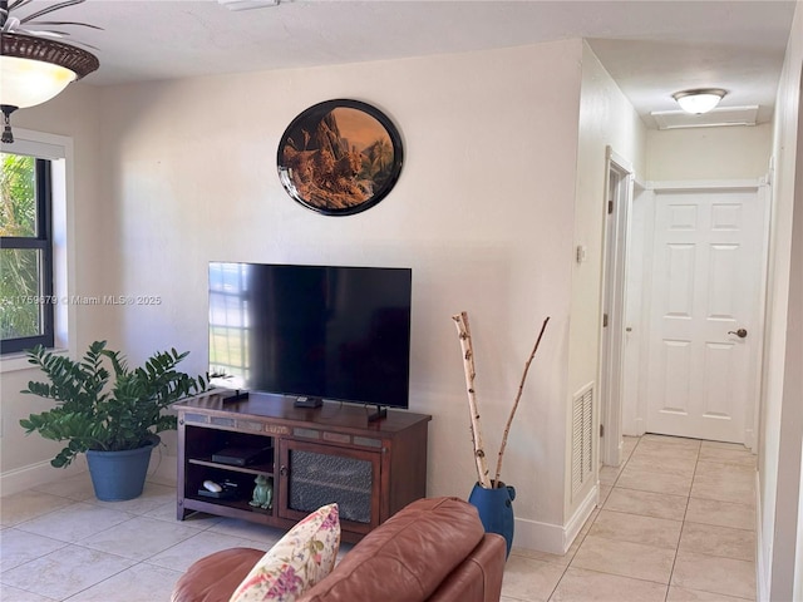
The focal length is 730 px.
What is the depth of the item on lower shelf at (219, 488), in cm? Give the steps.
Edges: (198, 489), (239, 492)
Actual size ≈ 21.2 cm
Apparent size = √((239 - 198)² + (492 - 489)²) = 41 px
Distance = focal length · actual size / apparent size = 730 · 21.2 / 41 = 377.5 cm
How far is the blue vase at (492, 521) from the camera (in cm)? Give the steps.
Edges: (508, 485), (506, 557)
Actual size ≈ 31.8 cm
Apparent size = √((508 - 506)² + (557 - 485)²) = 72 px
Distance = focal length · actual size / apparent size = 730 · 31.8 / 72 = 322.4 cm
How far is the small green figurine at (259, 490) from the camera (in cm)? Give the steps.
Edges: (261, 474), (261, 509)
Actual size ≈ 17.3 cm
Apparent size = 509 - 474 = 35 px
Distance = focal length · actual size / apparent size = 730 · 17.3 / 35 = 360.8 cm
